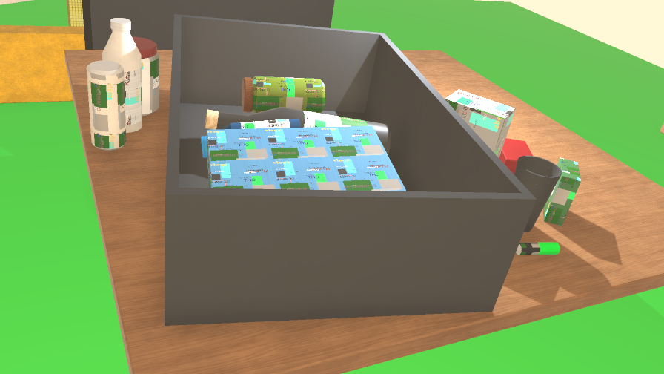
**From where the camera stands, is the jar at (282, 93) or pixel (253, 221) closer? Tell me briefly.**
Going with pixel (253, 221).

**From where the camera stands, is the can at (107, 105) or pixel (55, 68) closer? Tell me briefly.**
Going with the can at (107, 105).

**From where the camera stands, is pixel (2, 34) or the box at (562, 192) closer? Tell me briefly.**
Going with the box at (562, 192).

